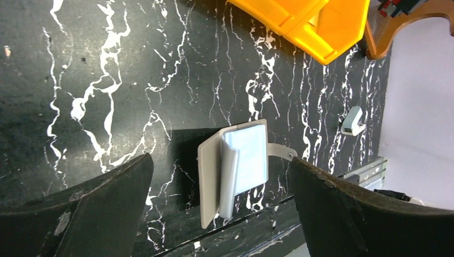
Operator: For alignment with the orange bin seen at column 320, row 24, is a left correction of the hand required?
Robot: No.
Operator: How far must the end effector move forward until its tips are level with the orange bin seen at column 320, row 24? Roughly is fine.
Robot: 0.31 meters ahead.
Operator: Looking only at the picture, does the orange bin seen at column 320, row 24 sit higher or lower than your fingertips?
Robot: In the picture, the orange bin seen at column 320, row 24 appears higher than the fingertips.
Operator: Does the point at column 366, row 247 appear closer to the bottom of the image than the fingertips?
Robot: Yes.
